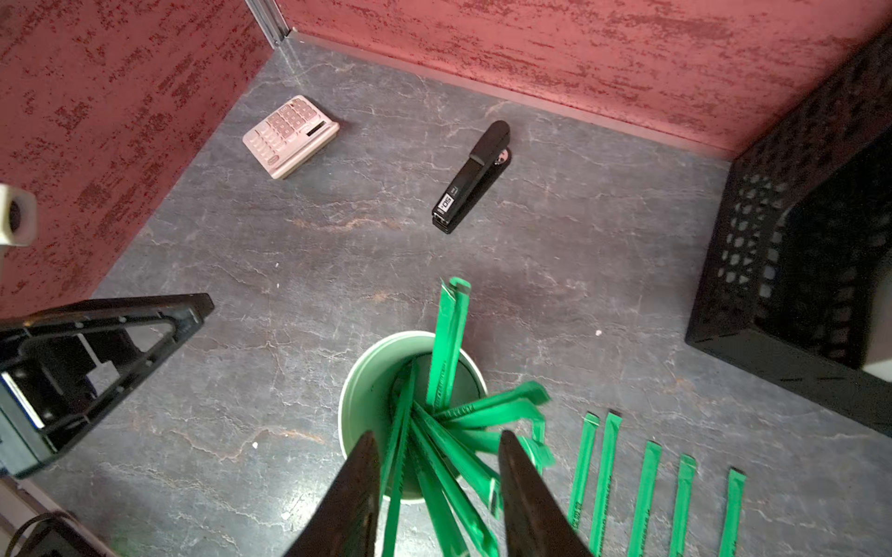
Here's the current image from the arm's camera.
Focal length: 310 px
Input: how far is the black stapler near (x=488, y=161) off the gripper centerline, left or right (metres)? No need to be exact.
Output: right by 0.06
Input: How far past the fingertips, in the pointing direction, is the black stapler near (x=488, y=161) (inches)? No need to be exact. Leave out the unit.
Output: 14
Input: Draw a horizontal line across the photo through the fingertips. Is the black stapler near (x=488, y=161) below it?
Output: no
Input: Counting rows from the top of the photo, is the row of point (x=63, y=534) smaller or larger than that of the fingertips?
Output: larger
